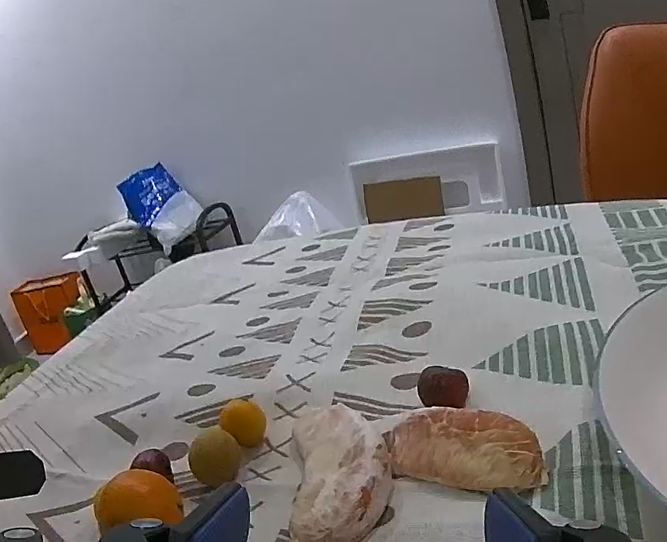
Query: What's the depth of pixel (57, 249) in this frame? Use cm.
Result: 243
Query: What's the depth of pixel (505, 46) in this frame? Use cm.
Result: 154
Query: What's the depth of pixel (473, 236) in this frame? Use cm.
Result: 48
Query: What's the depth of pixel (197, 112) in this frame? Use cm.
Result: 196
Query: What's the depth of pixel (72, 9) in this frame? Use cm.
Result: 192
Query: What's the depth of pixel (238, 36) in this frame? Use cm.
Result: 179
